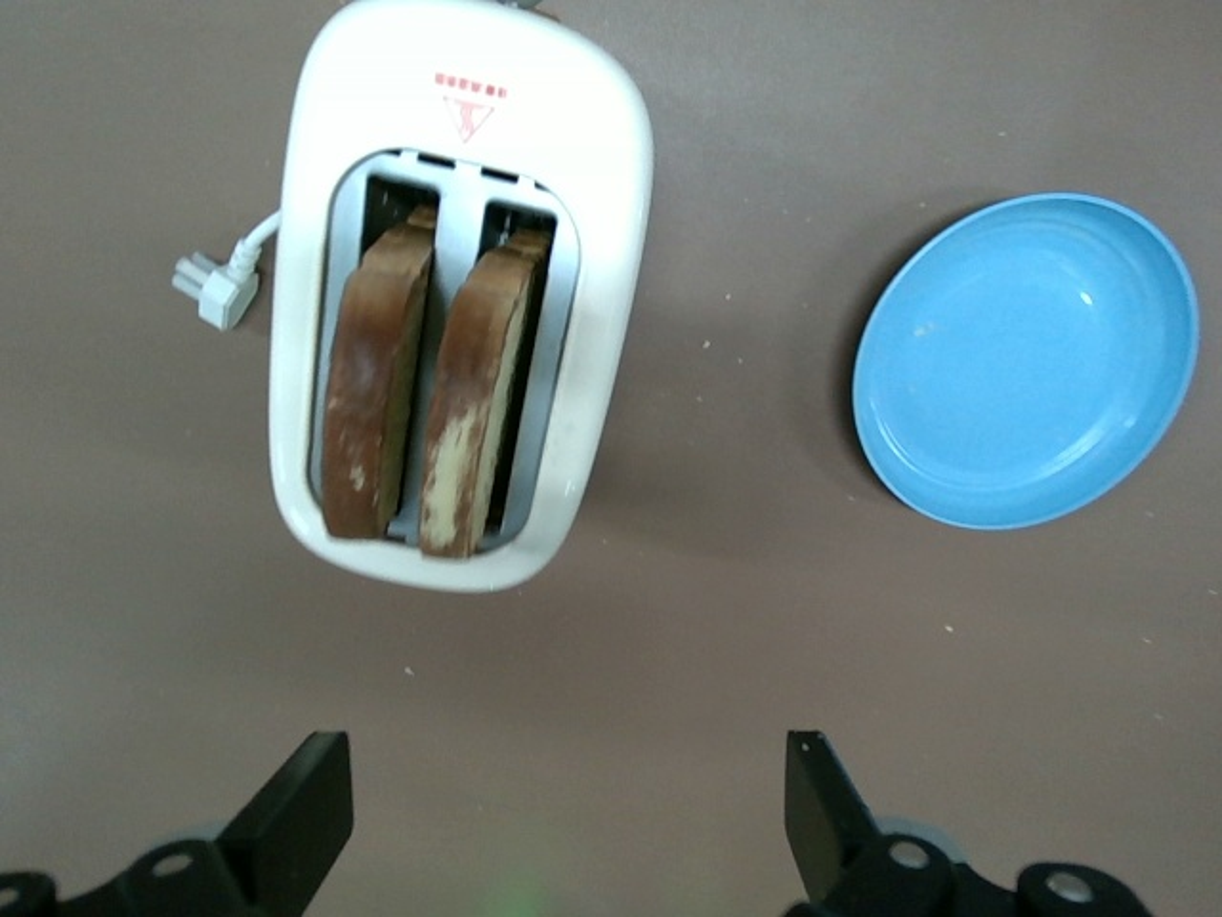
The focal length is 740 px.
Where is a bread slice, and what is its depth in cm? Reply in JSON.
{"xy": [375, 348], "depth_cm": 22.3}
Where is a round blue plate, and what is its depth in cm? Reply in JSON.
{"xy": [1028, 352], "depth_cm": 43.7}
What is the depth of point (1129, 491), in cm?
48.3
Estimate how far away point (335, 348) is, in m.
0.22
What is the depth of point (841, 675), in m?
0.53
